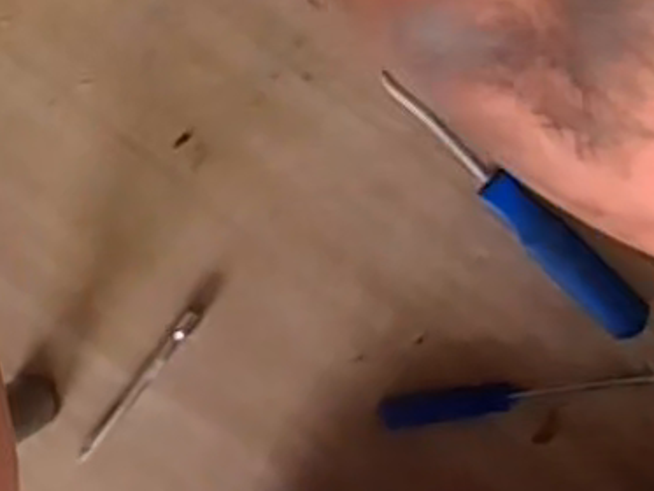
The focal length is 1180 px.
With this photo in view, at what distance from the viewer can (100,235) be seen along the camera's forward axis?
59.2 centimetres

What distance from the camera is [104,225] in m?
0.590

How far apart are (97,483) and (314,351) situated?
13.1 centimetres

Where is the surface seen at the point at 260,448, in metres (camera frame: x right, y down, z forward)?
(-0.034, 0.102, 0.591)

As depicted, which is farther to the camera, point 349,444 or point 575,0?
point 349,444

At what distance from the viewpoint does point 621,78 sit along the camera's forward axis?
0.466ft

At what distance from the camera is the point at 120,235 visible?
1.937 feet

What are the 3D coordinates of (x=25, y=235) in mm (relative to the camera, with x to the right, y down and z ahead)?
(-154, -5, 595)

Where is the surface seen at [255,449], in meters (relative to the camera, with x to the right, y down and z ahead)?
(-0.036, 0.103, 0.591)

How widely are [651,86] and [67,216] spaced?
1.578 feet

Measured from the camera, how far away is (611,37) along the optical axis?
13.8cm

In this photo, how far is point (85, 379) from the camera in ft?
1.966

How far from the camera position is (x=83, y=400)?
59.8cm

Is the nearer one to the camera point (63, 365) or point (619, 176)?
point (619, 176)

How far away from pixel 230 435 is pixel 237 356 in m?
0.041

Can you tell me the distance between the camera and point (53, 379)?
23.94 inches

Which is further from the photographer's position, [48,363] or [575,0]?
[48,363]

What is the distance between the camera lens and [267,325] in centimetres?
58.2

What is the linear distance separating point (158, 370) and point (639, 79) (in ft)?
1.545

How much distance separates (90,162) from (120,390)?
11.6 centimetres

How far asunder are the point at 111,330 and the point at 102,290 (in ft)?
0.069
